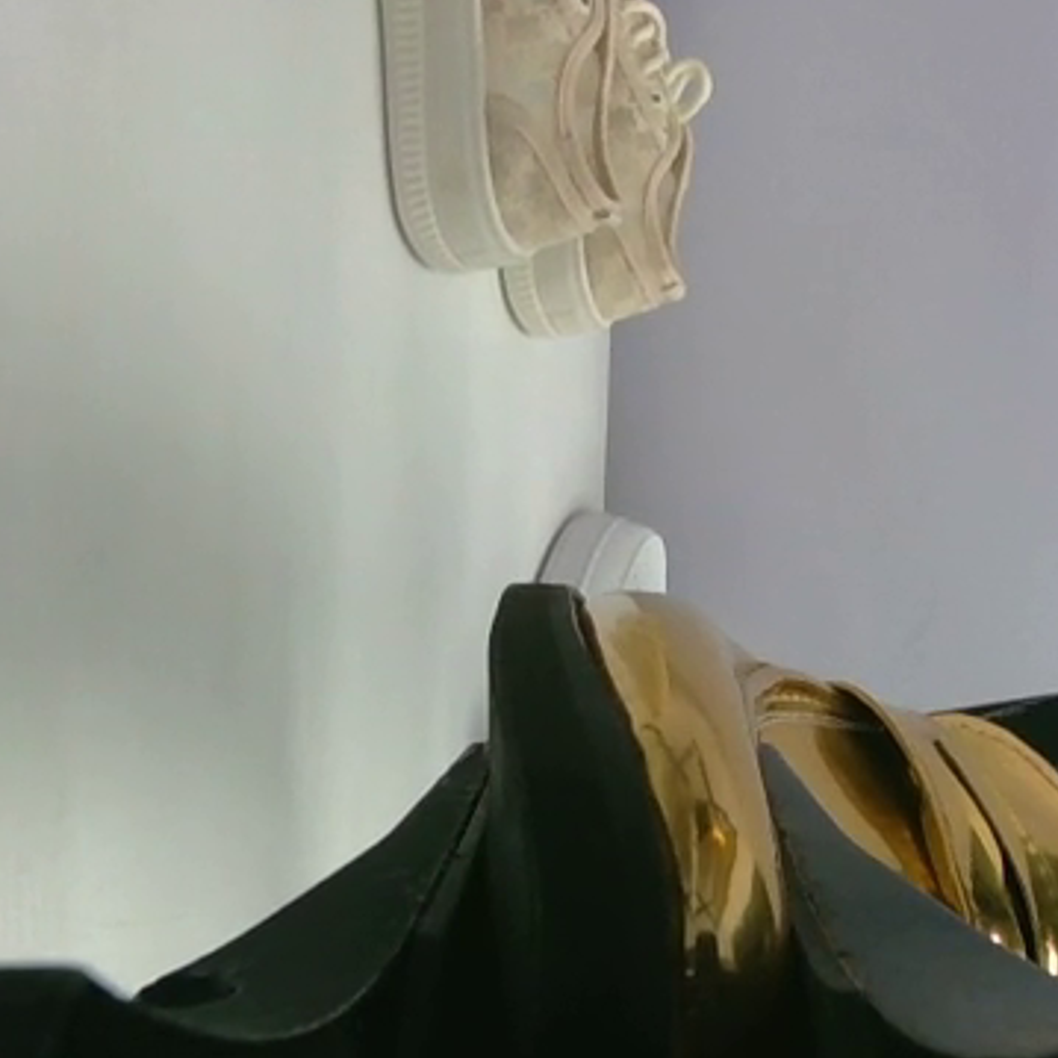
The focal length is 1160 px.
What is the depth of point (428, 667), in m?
0.561
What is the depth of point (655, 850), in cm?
10.2
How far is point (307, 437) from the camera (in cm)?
44.9
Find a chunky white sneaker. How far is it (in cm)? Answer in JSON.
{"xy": [499, 4], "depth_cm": 46.6}
